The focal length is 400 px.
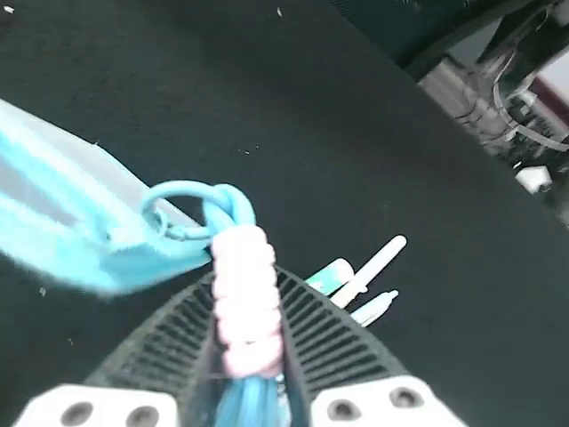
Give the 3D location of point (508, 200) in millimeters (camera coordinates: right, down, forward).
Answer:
(232, -10, 413)

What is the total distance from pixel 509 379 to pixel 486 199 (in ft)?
0.550

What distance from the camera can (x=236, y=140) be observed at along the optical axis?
35.8cm

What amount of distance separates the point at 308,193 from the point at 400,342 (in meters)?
0.148

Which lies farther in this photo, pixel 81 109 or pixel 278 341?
pixel 81 109

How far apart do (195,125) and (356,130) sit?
15.4cm

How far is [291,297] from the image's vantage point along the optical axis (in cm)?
11.8

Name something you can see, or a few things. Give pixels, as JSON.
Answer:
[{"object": "pouch", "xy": [71, 230]}, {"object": "pink pull cord", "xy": [244, 299]}]

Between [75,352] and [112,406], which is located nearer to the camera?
[112,406]

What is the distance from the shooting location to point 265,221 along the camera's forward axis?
34.0 centimetres

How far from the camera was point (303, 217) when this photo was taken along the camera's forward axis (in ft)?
1.153

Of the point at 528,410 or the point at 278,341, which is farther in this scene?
the point at 528,410

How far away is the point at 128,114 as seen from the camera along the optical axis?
1.117 feet

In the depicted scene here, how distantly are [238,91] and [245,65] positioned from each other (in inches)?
1.19

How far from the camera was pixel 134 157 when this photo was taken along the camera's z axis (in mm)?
330

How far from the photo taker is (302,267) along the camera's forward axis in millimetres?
336

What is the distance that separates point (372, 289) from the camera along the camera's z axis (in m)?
0.344

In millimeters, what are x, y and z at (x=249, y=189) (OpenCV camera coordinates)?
(-27, -19, 346)
